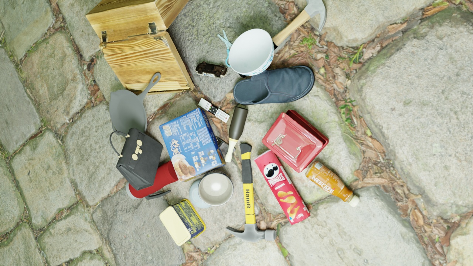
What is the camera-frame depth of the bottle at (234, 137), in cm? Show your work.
Opposite edges: (241, 107), (227, 162)
Actual span across the line of sight ≈ 18.8 cm
Span in the image = sqrt((241 - 227)^2 + (162 - 107)^2) = 57 px
Focal length ≈ 340 px
Depth = focal length * actual span / span in the image = 340 * 18.8 / 57 = 112.1 cm
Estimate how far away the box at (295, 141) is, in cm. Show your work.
Opposite edges: (274, 122), (315, 157)
Actual span across the line of sight ≈ 16.3 cm
Span in the image = sqrt((315 - 274)^2 + (157 - 122)^2) = 54 px
Depth = focal length * actual span / span in the image = 340 * 16.3 / 54 = 102.6 cm
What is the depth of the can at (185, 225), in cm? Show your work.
Opposite edges: (172, 205), (193, 238)
Actual span across the line of sight ≈ 13.5 cm
Span in the image = sqrt((193 - 172)^2 + (238 - 205)^2) = 39 px
Depth = focal length * actual span / span in the image = 340 * 13.5 / 39 = 117.7 cm
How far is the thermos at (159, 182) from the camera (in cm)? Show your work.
Opposite edges: (127, 194), (174, 169)
Actual span across the line of sight ≈ 19.2 cm
Span in the image = sqrt((174 - 127)^2 + (194 - 169)^2) = 53 px
Depth = focal length * actual span / span in the image = 340 * 19.2 / 53 = 123.2 cm
